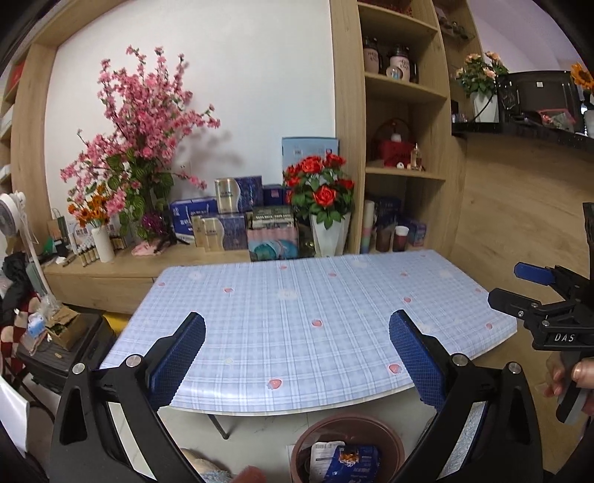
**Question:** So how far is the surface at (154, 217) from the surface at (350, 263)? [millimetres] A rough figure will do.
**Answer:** 965 mm.

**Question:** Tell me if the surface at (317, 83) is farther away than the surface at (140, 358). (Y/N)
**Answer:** Y.

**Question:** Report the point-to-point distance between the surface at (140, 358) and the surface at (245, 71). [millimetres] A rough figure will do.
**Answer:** 1254 mm.

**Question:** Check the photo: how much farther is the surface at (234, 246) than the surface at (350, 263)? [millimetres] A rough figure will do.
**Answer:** 181 mm.

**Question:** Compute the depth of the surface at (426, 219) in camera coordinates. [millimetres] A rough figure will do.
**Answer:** 1004 mm.

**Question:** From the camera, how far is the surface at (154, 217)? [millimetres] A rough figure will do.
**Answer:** 1008 mm.

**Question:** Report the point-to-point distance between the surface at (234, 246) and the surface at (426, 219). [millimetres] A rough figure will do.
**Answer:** 943 mm.

